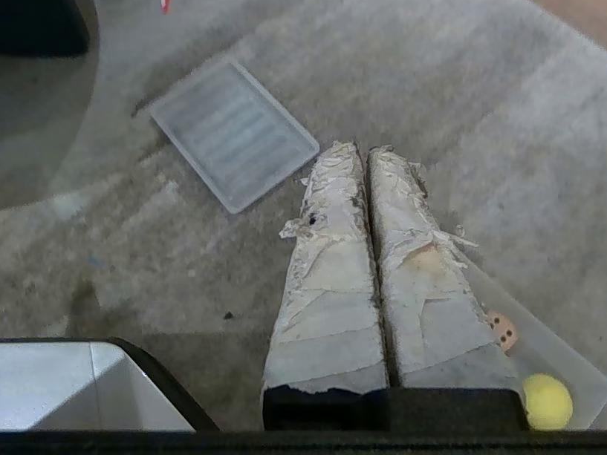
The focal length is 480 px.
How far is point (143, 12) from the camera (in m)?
0.960
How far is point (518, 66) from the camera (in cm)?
84.6
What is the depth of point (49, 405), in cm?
41.4
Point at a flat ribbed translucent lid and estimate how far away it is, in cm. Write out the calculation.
Position in the image: (235, 132)
Opposite edges: (190, 165), (273, 98)
Span in pixels = √((273 - 190)² + (165 - 98)²) = 107 px
Real span ≈ 18.5 cm
Distance = focal length · real span / span in pixels = 480 · 18.5 / 107 = 83.0 cm
